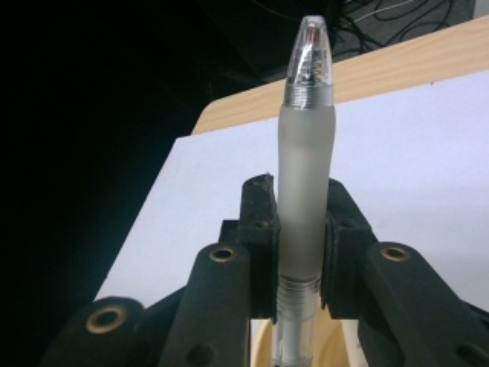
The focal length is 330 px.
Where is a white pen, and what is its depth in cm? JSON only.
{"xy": [307, 112], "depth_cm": 7.8}
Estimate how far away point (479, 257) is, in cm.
20.3
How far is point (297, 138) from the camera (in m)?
0.080
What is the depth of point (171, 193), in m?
0.465
